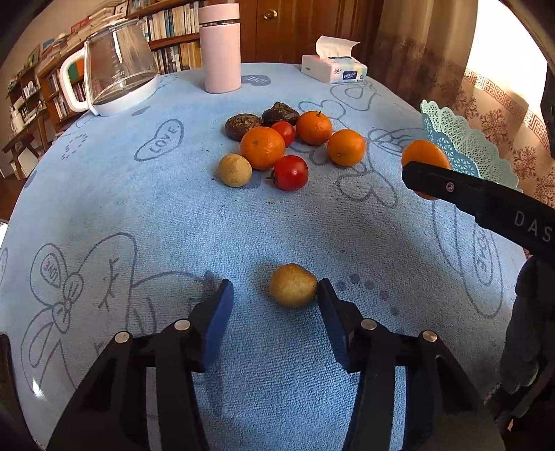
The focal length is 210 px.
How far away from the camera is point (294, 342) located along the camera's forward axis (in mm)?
106

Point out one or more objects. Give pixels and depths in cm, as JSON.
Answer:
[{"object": "small tan fruit", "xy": [292, 285], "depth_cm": 11.0}]

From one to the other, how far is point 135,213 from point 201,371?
14.2 centimetres

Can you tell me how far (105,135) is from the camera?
0.216 metres

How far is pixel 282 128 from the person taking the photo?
192 millimetres

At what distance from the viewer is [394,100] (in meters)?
0.340

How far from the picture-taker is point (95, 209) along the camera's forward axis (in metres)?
0.149

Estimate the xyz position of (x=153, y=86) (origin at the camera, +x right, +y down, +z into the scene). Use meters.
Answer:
(-0.236, -0.276, 0.295)

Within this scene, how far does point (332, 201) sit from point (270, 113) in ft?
0.389

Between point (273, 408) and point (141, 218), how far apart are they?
0.162 meters

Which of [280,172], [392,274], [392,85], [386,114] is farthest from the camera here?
[392,85]

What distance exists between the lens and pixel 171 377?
0.048m

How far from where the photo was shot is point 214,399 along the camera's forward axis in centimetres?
8.3

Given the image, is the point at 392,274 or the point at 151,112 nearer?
the point at 392,274

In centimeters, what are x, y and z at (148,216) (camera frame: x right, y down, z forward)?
(-10.2, -1.0, 15.0)

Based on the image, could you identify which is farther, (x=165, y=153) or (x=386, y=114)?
(x=386, y=114)

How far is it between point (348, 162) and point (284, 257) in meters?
0.113

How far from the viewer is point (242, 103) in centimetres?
26.2
